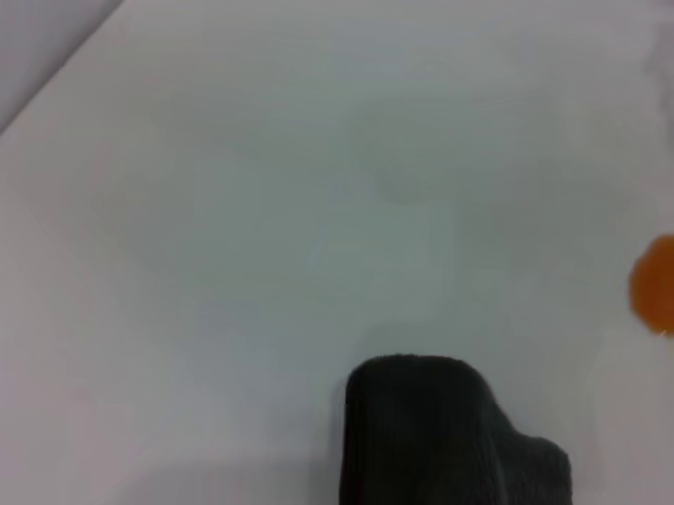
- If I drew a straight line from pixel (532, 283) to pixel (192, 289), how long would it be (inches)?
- My estimate is 5.6 inches.
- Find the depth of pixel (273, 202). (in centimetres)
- The depth is 29.3 centimetres.
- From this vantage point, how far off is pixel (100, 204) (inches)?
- About 11.7 inches.
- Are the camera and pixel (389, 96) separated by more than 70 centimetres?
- No.
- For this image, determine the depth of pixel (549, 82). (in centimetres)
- It's 32.1 centimetres away.
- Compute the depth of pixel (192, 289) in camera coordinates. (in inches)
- About 10.7 inches.
